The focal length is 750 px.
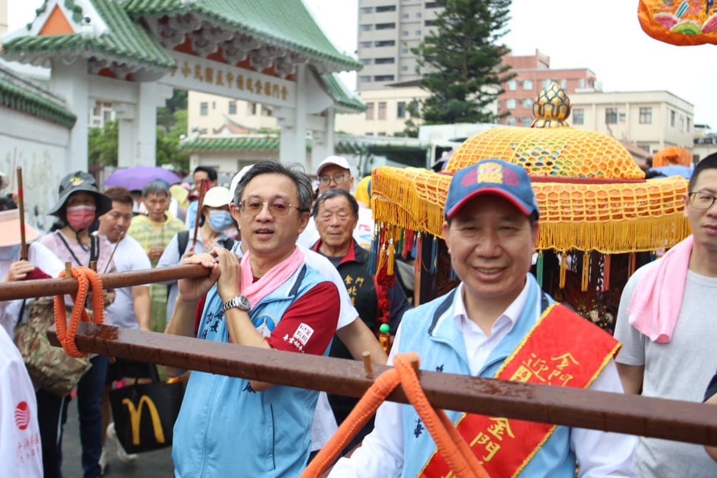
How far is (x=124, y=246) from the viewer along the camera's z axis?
430 centimetres

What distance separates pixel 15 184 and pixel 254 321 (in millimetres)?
7731

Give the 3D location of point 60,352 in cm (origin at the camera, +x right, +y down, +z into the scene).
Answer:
(-133, 51, 334)

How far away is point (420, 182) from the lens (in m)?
2.94

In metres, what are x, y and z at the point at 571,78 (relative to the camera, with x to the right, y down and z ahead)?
(18.92, -14.27, 67.27)

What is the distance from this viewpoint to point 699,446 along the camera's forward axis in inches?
86.5

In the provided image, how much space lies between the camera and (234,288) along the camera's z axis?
2.21 m

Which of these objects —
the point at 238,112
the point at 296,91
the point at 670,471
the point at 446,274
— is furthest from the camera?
the point at 238,112

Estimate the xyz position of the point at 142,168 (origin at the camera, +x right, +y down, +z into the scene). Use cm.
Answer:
(-242, -79, 831)

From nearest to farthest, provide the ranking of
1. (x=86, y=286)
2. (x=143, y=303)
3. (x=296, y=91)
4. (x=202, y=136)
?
(x=86, y=286) < (x=143, y=303) < (x=296, y=91) < (x=202, y=136)

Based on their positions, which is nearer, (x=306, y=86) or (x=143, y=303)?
(x=143, y=303)

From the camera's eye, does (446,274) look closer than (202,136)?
Yes

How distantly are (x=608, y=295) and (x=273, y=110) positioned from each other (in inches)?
506

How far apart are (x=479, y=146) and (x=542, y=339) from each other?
1.58 meters

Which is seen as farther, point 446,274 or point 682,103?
point 682,103

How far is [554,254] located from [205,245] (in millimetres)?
2250

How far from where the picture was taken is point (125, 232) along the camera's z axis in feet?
14.3

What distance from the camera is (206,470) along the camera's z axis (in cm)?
222

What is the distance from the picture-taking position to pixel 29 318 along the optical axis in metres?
3.40

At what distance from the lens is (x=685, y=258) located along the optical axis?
2.41m

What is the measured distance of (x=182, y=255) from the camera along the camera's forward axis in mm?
4119

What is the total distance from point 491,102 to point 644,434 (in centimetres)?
2787

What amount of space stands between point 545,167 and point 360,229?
2.51 m
